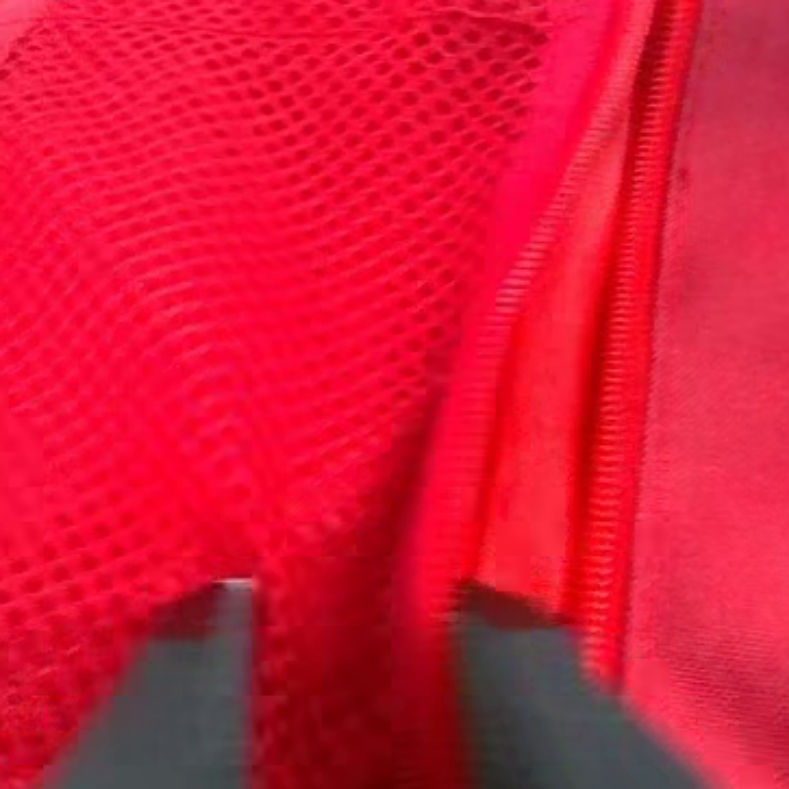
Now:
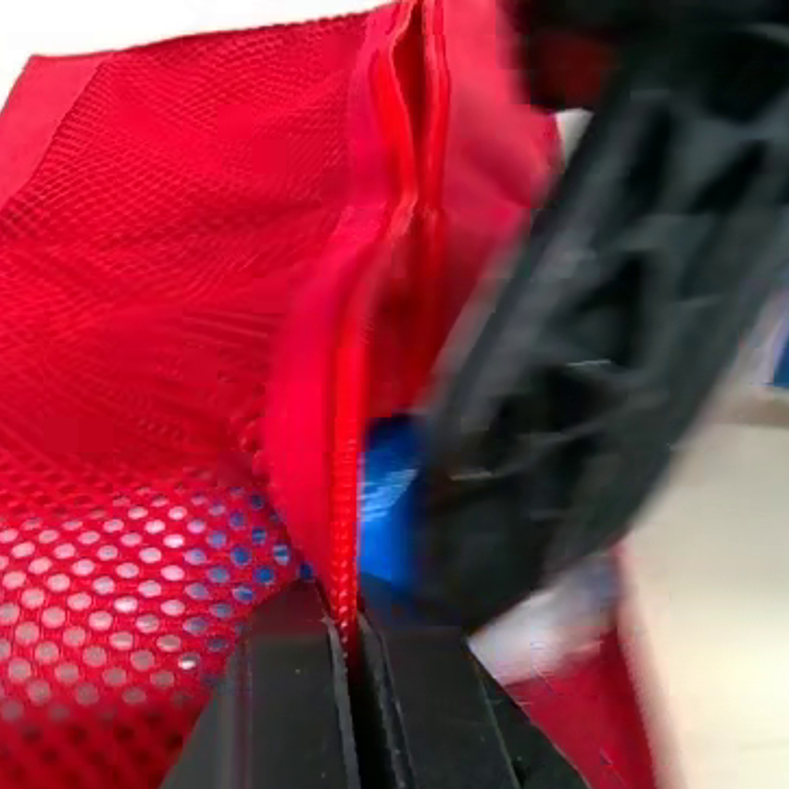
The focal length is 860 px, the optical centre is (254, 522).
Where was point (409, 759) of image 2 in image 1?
on the gripper
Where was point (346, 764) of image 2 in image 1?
on the gripper
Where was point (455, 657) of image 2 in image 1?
on the gripper
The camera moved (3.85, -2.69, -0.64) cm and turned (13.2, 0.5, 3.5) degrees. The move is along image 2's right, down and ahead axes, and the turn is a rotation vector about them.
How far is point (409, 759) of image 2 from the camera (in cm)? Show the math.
In image 1: it moves with the camera, so can't triangulate
Depth by eye ≈ 6.3 cm
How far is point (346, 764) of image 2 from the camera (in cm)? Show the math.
In image 1: it moves with the camera, so can't triangulate
Depth by eye ≈ 6.3 cm
